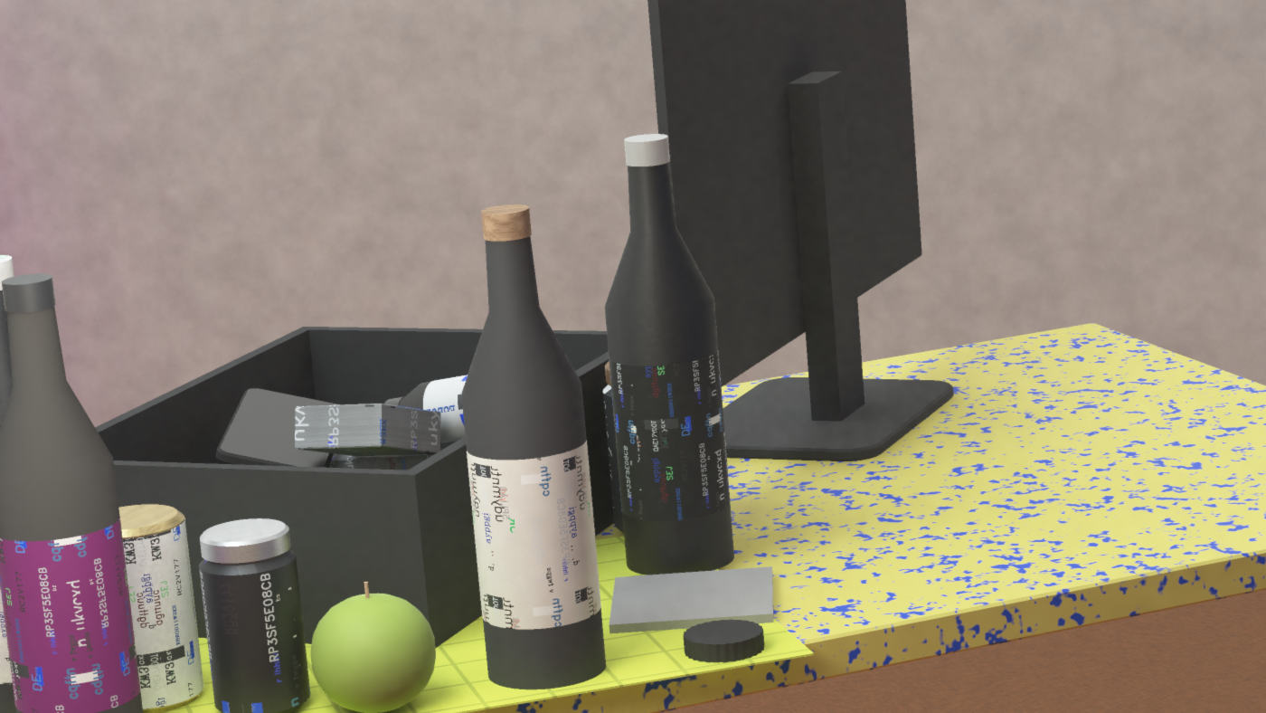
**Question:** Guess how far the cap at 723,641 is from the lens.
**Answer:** Around 7.4 feet.

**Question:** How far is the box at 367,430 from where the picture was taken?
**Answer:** Around 8.0 feet.

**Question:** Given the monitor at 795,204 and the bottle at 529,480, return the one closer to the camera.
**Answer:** The bottle.

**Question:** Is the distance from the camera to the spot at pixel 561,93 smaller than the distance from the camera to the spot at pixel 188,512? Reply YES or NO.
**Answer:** NO.

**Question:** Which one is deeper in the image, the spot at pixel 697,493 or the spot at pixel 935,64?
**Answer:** The spot at pixel 935,64.

